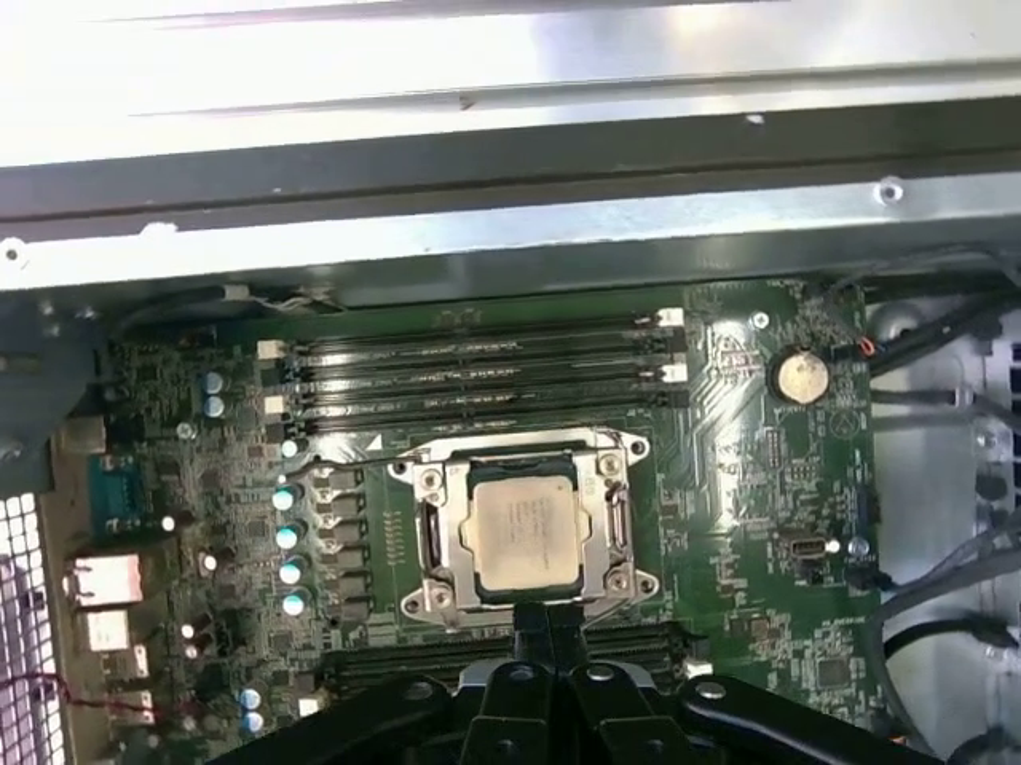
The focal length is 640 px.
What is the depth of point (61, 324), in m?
0.185
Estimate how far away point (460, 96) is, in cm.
27.0
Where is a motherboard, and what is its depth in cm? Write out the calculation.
Pixel: (331, 494)
Endpoints: (90, 543), (872, 499)
Size in the image = sqrt((872 - 90)^2 + (543 - 499)^2) = 783 px
True size: about 30.0 cm
Distance from the camera = focal length * true size / size in the image = 640 * 30.0 / 783 = 24.5 cm
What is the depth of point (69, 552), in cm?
22.1
